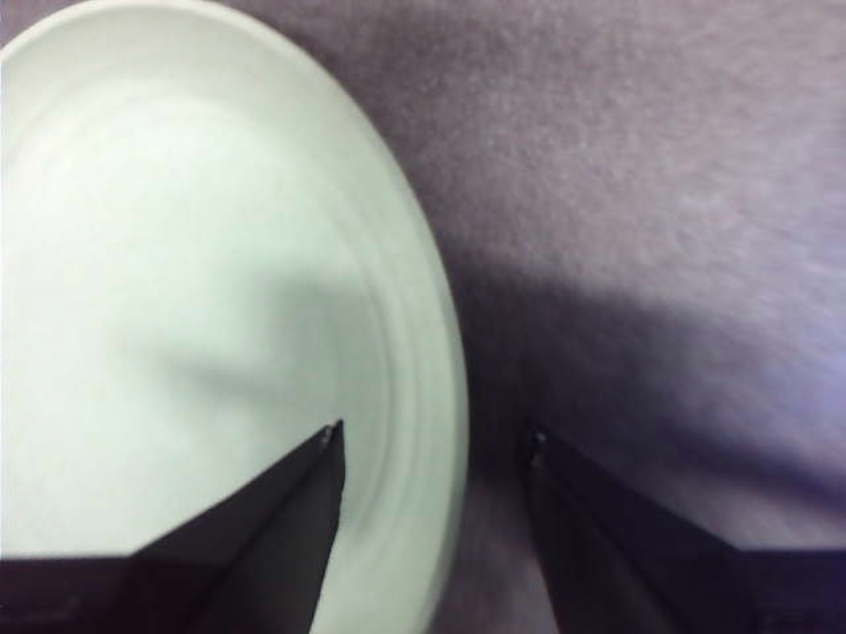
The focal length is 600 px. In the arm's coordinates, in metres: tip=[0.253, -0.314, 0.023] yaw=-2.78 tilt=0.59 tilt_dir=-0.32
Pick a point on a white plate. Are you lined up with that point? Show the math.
White plate: at (225, 283)
Spot straight below the gripper: (432, 439)
Offset right in the picture ≈ -0.058 m
Offset up in the picture ≈ 0.036 m
Picture right, in the arm's axes = (cos(yaw), sin(yaw)) = (cos(-2.78), sin(-2.78)) = (-0.935, -0.354)
Picture up, in the arm's axes = (-sin(yaw), cos(yaw)) = (0.354, -0.935)
Move = offset right × picture right + offset up × picture up = -0.058 × (-0.935, -0.354) + 0.036 × (0.354, -0.935) = (0.067, -0.013) m
Target = tip + move = (0.253, -0.314) + (0.067, -0.013) = (0.320, -0.327) m
Distance to move = √(0.067² + (-0.013)²) = 0.068 m
Lined up (within 0.02 m)? 0.068 ≥ 0.02, so no
